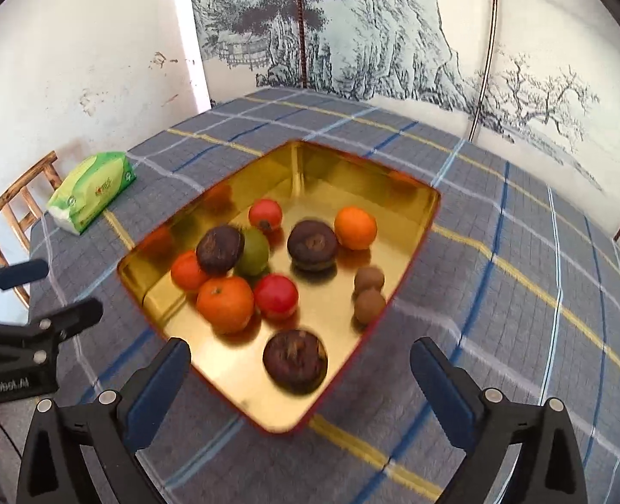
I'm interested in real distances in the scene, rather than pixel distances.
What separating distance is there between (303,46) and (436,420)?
2.764 ft

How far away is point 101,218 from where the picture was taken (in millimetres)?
285

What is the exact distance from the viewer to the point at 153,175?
1.126 ft

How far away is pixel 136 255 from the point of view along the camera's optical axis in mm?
179

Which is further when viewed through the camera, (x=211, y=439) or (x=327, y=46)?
(x=327, y=46)

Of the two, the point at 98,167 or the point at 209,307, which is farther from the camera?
the point at 98,167

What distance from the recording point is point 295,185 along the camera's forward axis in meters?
0.300

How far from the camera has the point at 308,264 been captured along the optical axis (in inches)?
8.19

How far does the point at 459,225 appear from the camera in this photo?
0.859 ft

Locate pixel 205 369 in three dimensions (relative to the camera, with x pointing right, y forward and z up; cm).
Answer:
(-7.4, 16.4, -8.3)

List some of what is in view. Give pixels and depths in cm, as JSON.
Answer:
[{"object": "green tissue pack", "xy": [91, 190], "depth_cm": 26.2}]

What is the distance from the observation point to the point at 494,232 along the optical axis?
256 mm

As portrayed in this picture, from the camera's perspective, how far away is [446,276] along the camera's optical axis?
8.39 inches

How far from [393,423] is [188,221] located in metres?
0.225

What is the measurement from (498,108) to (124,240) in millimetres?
748

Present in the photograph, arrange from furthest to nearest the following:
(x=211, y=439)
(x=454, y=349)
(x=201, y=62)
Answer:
(x=201, y=62), (x=454, y=349), (x=211, y=439)

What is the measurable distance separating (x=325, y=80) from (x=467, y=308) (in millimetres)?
711

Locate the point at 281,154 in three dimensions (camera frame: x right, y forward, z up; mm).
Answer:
(-31, 277, 108)
